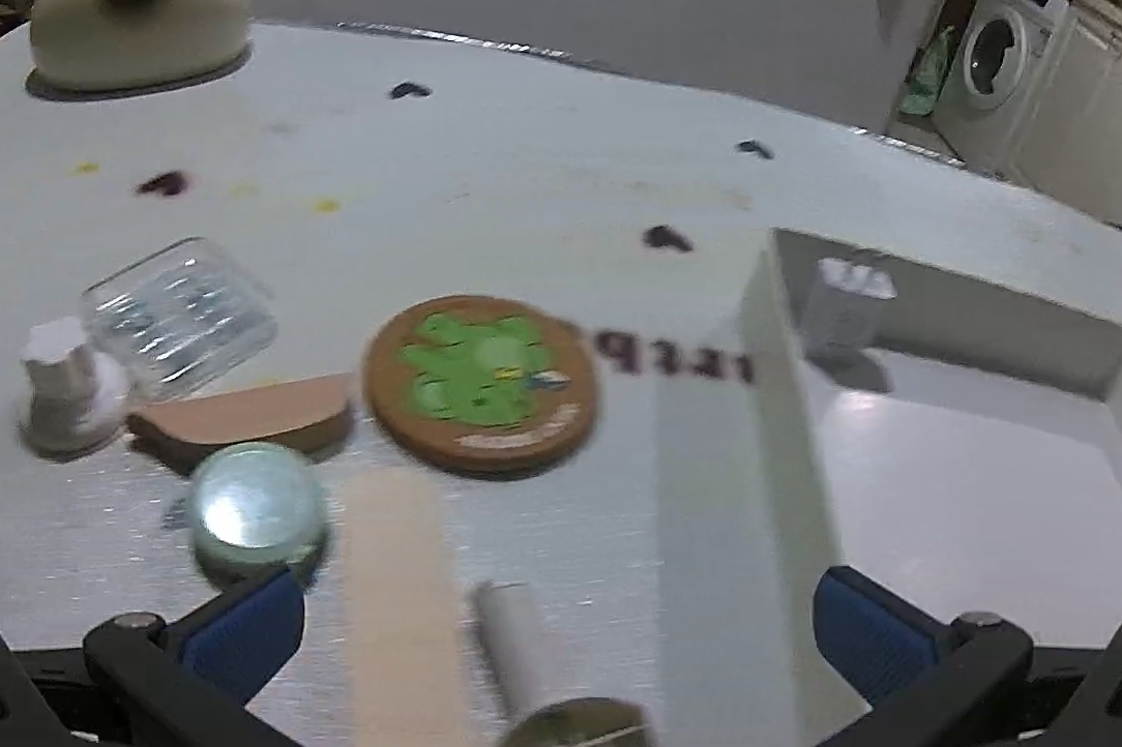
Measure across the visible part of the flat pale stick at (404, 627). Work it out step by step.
True span ≈ 3.5 cm
Opposite edges: (348, 633), (461, 623)
Span in the image = √((461 - 348)² + (633 - 623)²) = 113 px
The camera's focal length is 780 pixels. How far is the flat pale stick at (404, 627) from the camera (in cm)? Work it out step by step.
Depth = focal length × true span / span in the image = 780 × 3.5 / 113 = 24.2 cm
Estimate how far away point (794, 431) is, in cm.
28.7
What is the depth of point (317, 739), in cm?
20.6
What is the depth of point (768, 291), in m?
0.342
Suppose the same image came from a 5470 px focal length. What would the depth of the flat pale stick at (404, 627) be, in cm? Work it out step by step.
Depth = focal length × true span / span in the image = 5470 × 3.5 / 113 = 169.4 cm
